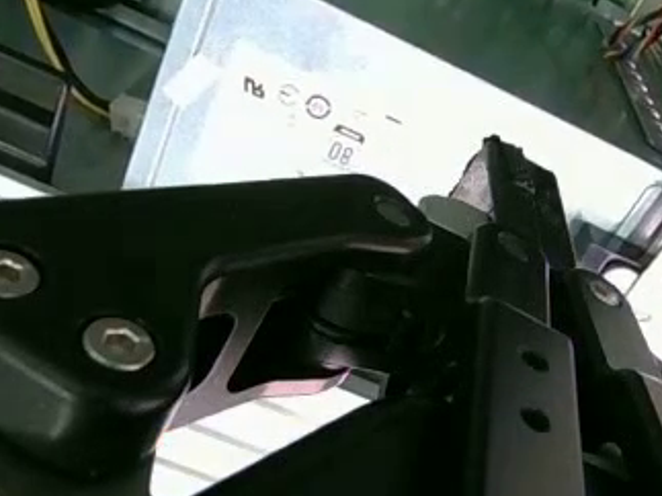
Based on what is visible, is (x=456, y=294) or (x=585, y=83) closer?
(x=456, y=294)

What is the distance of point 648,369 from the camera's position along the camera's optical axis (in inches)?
4.14

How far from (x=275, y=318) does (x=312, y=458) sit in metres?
0.032

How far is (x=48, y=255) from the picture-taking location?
84 mm

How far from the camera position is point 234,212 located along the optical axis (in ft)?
0.334

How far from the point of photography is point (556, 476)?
0.074 m

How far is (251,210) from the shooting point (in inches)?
4.07

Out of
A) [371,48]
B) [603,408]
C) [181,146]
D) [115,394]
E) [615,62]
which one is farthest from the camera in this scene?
[615,62]

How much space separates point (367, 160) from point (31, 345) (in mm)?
154

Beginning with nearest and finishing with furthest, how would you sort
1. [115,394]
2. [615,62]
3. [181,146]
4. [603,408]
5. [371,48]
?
[115,394] < [603,408] < [371,48] < [181,146] < [615,62]

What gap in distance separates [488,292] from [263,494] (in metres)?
0.046

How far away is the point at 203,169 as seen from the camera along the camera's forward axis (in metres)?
0.230

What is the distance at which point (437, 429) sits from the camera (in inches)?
3.40

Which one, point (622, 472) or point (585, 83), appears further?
point (585, 83)

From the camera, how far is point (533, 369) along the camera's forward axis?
0.089 m

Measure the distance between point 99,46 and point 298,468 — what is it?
0.312 metres

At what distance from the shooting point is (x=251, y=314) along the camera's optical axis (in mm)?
101

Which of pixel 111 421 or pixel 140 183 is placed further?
pixel 140 183

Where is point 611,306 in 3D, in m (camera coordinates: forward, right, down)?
(0.118, 0.042, 0.009)

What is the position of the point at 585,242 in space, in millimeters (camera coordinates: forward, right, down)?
(215, 69, -1)

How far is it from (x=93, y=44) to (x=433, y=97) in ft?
0.650

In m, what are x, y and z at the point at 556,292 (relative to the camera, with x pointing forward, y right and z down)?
(0.121, 0.035, 0.007)

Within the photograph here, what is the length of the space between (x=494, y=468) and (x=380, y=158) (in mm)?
153
